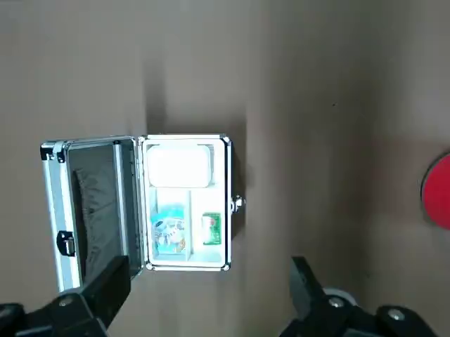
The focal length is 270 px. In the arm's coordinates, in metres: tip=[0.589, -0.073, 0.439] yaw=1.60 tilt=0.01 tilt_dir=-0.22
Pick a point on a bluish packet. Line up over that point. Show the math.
Bluish packet: at (169, 232)
Going straight down, the gripper lands at: (225, 173)
Gap right in the image ≈ -0.112 m
Gap up in the image ≈ -0.119 m
Image right, in the arm's axes = (cos(yaw), sin(yaw)) = (cos(1.60), sin(1.60)) = (-0.029, 1.000)
Image up, in the arm's axes = (-sin(yaw), cos(yaw)) = (-1.000, -0.029)
Move = gap right × image right + gap up × image up = -0.112 × (-0.029, 1.000) + (-0.119) × (-1.000, -0.029) = (0.122, -0.109) m
Goal = tip + move = (0.589, -0.073) + (0.122, -0.109) = (0.711, -0.182) m
Distance to move = √(0.122² + (-0.109)²) = 0.164 m
Lined up before moving (within 0.02 m)? 0.164 ≥ 0.02, so no
